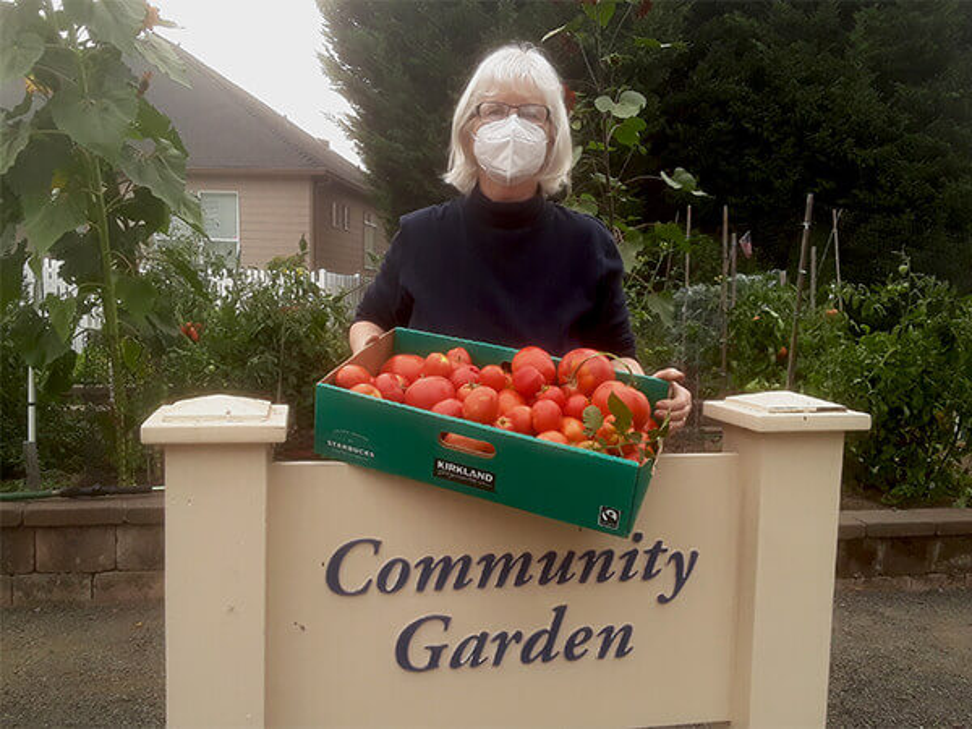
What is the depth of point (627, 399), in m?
1.50
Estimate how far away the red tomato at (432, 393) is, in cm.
153.2
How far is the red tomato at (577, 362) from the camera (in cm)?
164.8
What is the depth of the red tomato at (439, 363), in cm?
163.7
